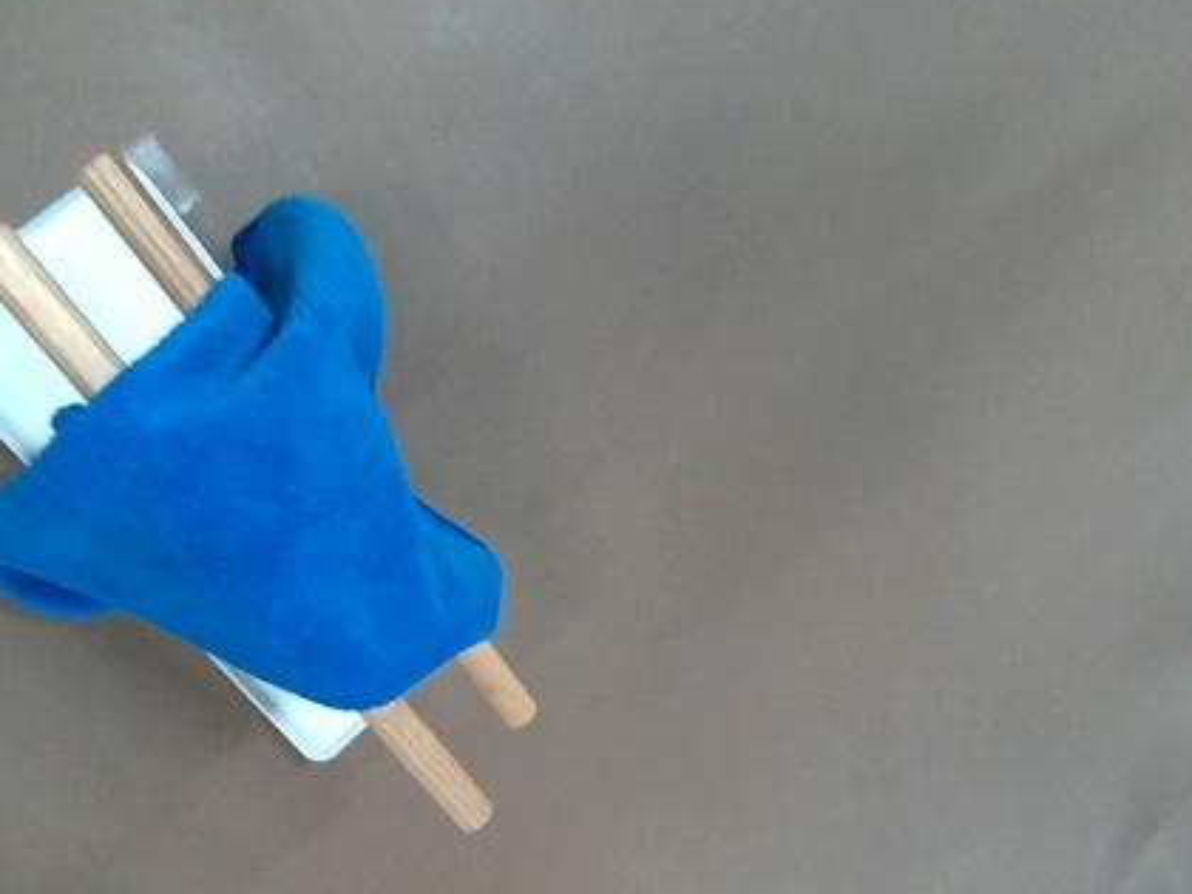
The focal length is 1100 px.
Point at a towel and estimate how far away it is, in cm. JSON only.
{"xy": [239, 503], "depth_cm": 31.3}
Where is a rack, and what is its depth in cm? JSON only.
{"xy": [49, 333], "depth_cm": 29.4}
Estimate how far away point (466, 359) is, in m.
0.490
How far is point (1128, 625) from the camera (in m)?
0.722
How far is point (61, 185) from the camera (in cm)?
40.8
